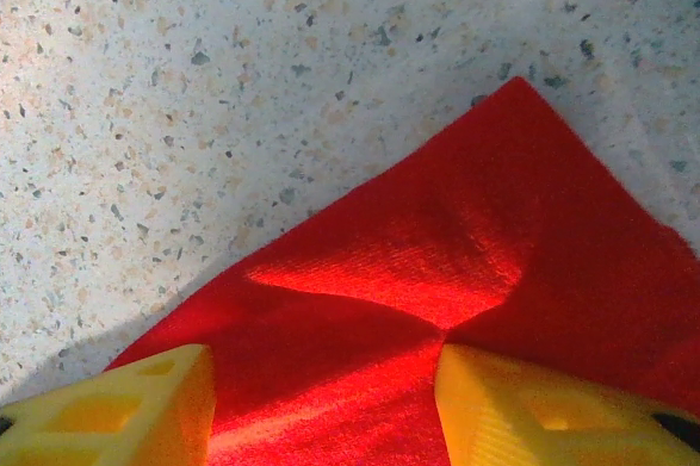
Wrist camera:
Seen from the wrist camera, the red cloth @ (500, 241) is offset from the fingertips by 2.9 cm to the right.
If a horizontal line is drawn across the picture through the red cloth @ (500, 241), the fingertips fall below it.
